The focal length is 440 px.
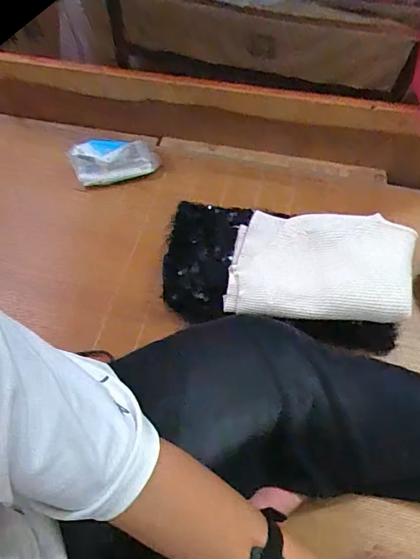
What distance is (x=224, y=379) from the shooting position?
522mm

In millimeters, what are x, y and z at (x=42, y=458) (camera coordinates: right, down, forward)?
(-112, 120, 297)

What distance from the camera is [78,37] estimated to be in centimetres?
78.8

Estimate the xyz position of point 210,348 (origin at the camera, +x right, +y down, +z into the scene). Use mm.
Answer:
(0, 83, 536)

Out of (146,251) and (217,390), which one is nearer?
(217,390)

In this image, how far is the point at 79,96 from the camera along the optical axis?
0.92m

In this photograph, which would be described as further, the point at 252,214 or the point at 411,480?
the point at 252,214

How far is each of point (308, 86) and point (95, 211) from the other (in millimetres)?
458

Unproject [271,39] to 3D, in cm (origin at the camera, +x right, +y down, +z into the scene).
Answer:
(9.9, -38.6, 71.1)

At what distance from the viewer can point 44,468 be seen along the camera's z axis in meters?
0.30

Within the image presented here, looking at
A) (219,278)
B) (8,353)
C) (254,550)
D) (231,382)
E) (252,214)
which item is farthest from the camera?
(252,214)

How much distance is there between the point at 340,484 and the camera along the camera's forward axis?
56.7 cm

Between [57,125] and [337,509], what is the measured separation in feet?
3.02

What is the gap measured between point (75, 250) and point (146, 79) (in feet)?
1.17

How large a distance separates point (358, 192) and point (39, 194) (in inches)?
24.58

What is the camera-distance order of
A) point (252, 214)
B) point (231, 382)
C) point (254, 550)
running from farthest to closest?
point (252, 214) > point (231, 382) > point (254, 550)

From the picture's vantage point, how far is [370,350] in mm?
688

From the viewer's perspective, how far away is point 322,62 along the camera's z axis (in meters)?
0.78

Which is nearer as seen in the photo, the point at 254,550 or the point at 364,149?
the point at 254,550

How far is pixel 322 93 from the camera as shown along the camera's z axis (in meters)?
0.78

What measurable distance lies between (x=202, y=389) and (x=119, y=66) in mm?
640

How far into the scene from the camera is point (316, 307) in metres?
0.66

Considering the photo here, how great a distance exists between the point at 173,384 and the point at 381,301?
0.32m
